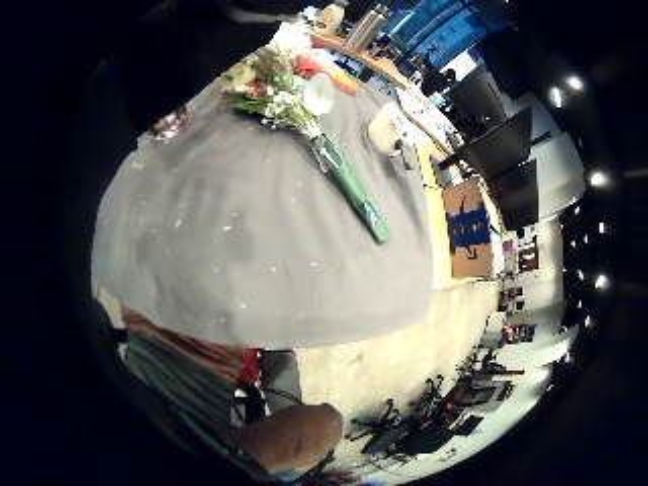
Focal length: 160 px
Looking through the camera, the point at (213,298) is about 13.7 cm away.
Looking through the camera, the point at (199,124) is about 17.7 cm away.
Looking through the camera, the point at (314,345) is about 17.2 cm away.
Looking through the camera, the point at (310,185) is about 23.6 cm away.
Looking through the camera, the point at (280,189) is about 21.1 cm away.
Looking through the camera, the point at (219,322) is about 13.2 cm away.
